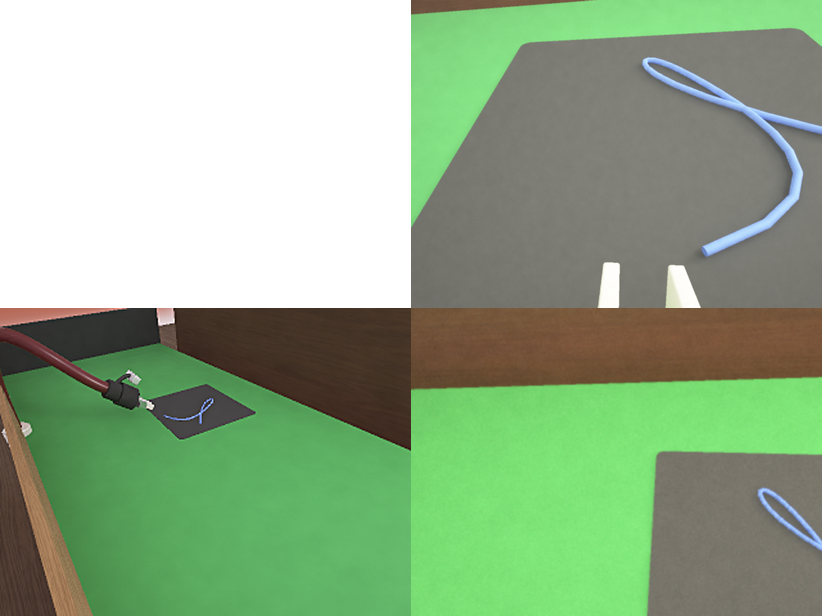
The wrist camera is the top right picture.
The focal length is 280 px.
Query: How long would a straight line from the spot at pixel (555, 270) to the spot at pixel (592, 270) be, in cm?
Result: 2.0 centimetres or so.
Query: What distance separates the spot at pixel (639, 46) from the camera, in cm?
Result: Depth: 34.8 centimetres.
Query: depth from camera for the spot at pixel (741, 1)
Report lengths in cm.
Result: 44.9 centimetres or so.
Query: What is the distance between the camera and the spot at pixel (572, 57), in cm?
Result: The spot at pixel (572, 57) sits about 33.7 centimetres away.
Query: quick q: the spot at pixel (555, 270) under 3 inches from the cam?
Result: no
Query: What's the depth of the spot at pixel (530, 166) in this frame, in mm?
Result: It's about 210 millimetres away.
